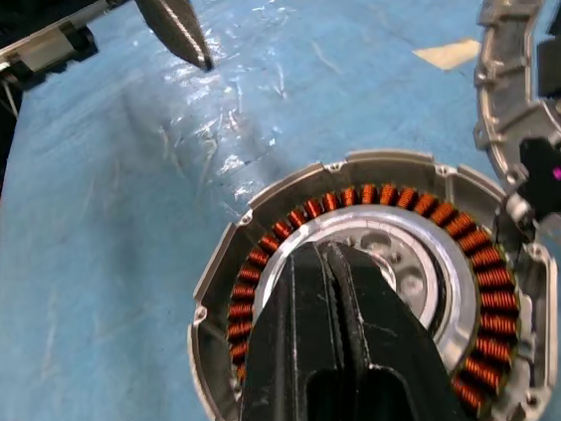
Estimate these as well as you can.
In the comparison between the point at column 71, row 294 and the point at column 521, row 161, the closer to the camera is the point at column 521, row 161.
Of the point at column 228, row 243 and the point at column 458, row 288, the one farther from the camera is the point at column 228, row 243.
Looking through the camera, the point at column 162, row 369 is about 0.146 m away.
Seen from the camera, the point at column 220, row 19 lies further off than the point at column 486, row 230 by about 0.217 m.
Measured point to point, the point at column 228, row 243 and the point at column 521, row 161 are 0.079 m apart.
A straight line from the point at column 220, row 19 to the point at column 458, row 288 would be 0.300 m long.
